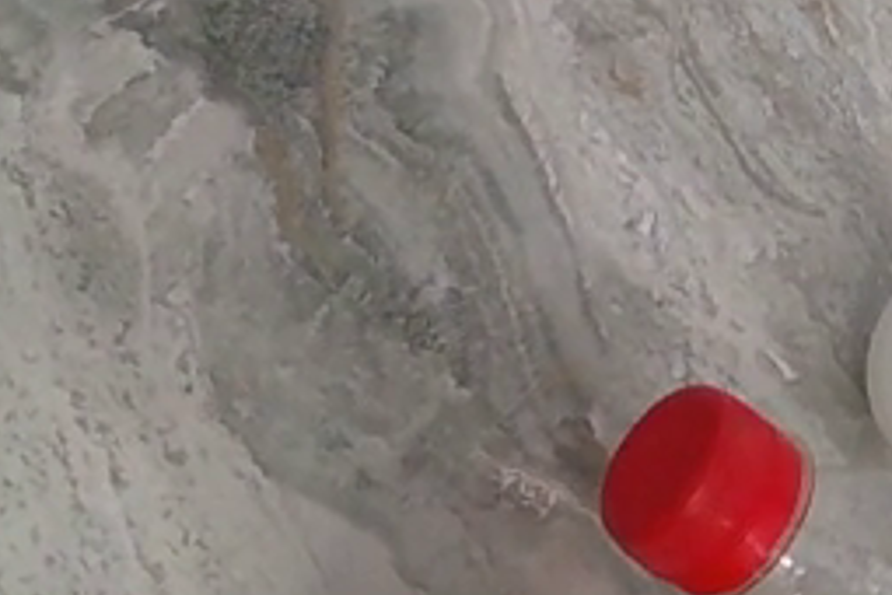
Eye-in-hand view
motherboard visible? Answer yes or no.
No.
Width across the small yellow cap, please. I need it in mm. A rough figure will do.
This photo doesn't show any small yellow cap.
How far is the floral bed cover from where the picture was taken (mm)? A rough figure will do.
This image doesn't seem to have a floral bed cover in it.
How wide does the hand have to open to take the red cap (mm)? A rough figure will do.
31 millimeters.
